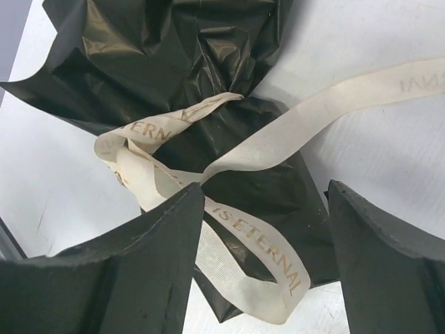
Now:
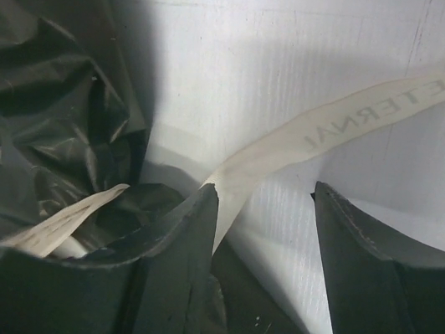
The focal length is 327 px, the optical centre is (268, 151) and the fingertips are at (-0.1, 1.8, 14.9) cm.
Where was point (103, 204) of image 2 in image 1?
[229, 100]
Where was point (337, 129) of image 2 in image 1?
[423, 83]
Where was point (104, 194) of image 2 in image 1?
[232, 95]
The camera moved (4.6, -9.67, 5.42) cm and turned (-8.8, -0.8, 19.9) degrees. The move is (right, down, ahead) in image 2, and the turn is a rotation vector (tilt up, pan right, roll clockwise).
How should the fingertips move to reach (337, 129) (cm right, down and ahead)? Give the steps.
In image 1: (423, 83)
Lens distortion: small
Without the rotation = (423, 83) rotated by (8.8, 0.8, -19.9) degrees = (394, -25)
Disparity in y = -25 - 129 = -154 px
Pixels from centre = -25 - 151 = -176 px
Depth = (focal length * move down - pixels from centre * move ahead) / disparity = (327 * (-9.67) - (-176) * 5.42) / (-154) = (-3162.09 - (-953.92)) / (-154) = -2208.17 / (-154) = 14.3 cm
Right of the camera = (x - centre x) * depth / focal length = (337 - 268) * 14.3 / 327 = 3.0 cm
Down from the camera = (y - centre y) * depth / focal length = (129 - 151) * 14.3 / 327 = -1.0 cm
Offset = (right, down, depth) - fingertips = (3.0, -1.0, 14.3) - (-0.1, 1.8, 14.9) = (3.1, -2.8, -0.6) cm
Between the fingers? no
